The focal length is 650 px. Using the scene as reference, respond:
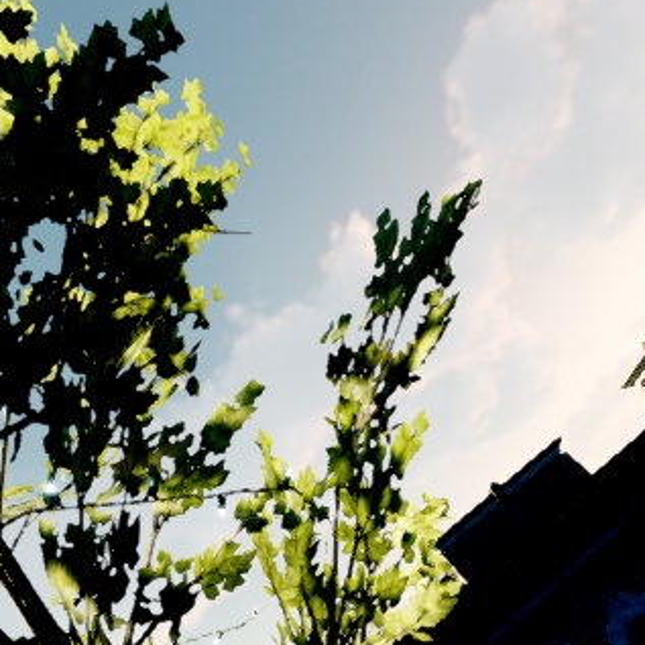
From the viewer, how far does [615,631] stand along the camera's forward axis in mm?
7529

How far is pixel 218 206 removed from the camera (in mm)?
4008

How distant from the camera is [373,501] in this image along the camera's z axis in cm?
476

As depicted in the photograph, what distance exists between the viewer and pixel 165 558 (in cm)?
400

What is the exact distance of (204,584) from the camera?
3.78 metres

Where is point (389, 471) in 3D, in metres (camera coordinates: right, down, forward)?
(0.51, 1.17, 4.94)

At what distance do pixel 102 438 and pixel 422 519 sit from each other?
143 inches

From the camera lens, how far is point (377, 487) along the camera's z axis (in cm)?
481

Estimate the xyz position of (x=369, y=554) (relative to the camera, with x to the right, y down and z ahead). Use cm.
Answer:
(44, 223, 599)

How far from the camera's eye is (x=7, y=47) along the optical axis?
525 cm

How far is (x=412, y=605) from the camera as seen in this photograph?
5.56 meters

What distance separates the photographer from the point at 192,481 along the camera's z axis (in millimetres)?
4349

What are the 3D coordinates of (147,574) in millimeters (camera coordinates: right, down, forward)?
(-1127, 1636, 3972)
